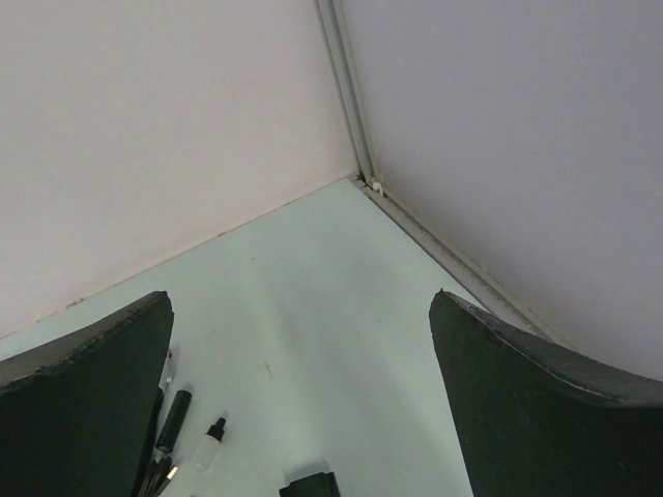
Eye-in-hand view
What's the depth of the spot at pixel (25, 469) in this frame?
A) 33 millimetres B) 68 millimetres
B
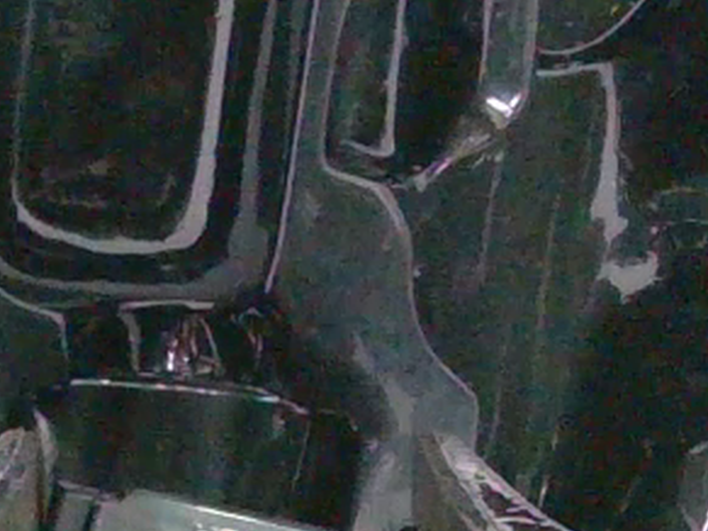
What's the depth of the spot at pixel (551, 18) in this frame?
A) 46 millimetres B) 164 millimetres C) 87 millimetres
B
